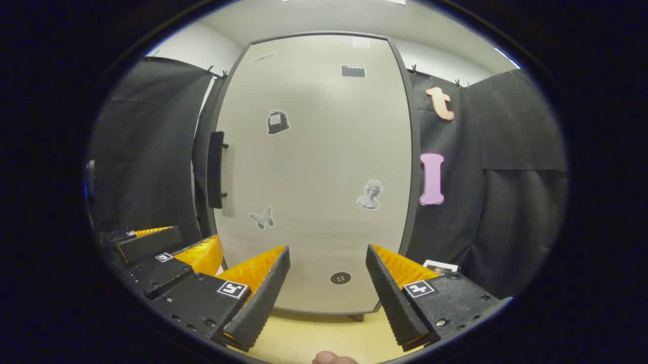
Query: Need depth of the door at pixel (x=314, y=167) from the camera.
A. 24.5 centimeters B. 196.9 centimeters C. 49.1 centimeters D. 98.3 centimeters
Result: A
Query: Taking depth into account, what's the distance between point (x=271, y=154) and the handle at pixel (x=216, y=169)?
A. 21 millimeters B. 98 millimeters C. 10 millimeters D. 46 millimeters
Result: B
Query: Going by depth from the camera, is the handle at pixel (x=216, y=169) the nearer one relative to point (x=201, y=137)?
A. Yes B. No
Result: A
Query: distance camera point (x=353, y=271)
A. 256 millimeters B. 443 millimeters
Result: A
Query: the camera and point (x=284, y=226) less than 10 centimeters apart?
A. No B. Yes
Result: A
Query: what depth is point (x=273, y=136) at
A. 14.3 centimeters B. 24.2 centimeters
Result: B
